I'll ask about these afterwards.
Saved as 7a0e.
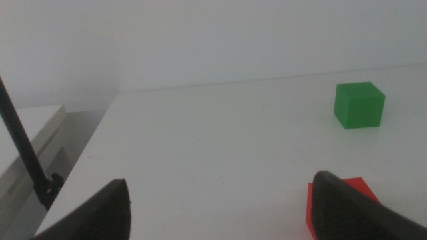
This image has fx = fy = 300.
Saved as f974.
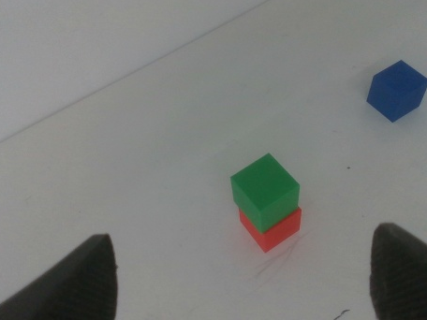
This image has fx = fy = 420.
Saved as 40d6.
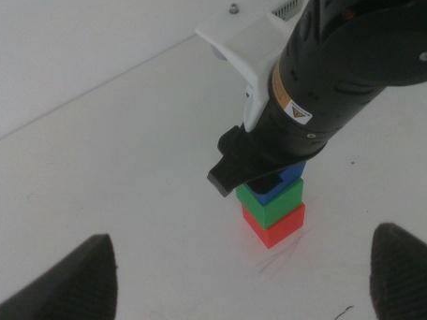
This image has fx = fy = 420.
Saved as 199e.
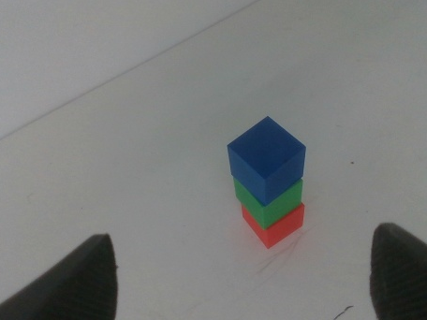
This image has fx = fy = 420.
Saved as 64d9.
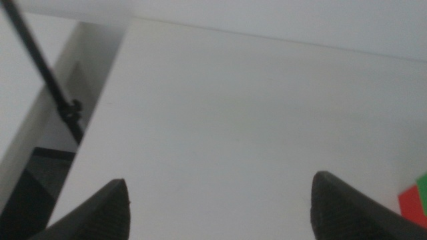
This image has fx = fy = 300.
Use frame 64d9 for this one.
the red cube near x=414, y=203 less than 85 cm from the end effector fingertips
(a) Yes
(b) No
(a) Yes

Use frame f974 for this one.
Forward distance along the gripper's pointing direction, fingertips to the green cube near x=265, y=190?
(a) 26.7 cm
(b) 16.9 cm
(a) 26.7 cm

